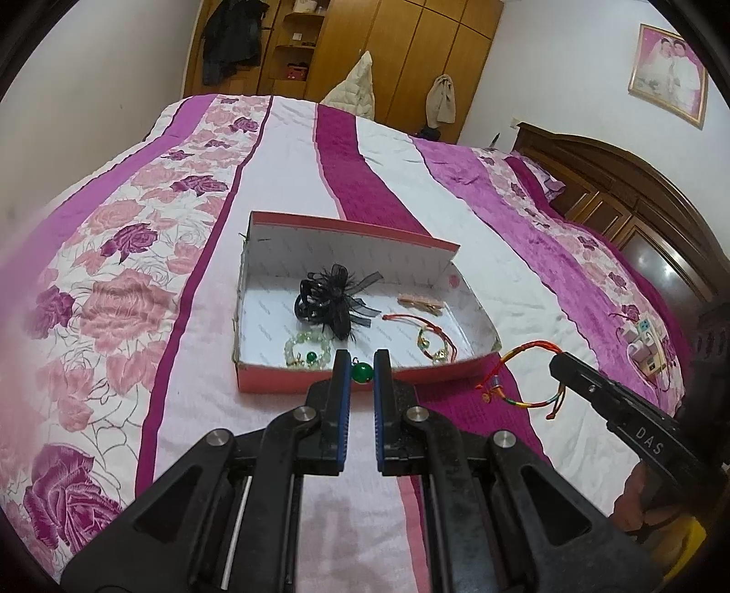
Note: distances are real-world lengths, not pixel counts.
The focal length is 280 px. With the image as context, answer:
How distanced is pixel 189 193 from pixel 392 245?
379 mm

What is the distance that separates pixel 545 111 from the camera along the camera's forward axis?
4.607 feet

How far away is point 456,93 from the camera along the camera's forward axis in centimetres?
213.9

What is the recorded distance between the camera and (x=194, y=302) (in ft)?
0.854

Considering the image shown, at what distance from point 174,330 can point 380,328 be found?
0.742ft

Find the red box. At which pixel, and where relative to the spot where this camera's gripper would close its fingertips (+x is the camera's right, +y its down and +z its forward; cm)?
[291,387], offset (-5.7, 4.5, 8.7)

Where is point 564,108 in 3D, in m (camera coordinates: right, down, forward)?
(1.423, -1.265, 1.241)

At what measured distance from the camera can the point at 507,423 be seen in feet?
0.839

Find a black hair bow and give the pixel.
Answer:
(336, 301)

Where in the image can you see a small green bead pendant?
[362, 372]

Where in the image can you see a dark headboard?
[638, 201]

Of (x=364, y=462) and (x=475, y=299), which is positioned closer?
(x=364, y=462)

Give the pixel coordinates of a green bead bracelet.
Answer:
[307,353]

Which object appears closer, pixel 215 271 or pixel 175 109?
pixel 215 271

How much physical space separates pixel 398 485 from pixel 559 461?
0.684 ft

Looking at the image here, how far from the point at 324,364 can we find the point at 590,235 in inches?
48.44

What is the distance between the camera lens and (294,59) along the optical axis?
1997 millimetres

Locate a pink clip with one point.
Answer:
(419, 301)

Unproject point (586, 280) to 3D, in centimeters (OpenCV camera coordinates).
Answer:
(74.1, -3.2, 70.0)

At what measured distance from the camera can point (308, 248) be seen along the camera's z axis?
0.321 m

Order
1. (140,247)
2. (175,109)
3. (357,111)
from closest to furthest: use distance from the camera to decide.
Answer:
(140,247) → (175,109) → (357,111)

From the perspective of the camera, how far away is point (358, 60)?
6.033ft

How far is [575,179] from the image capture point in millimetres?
1167
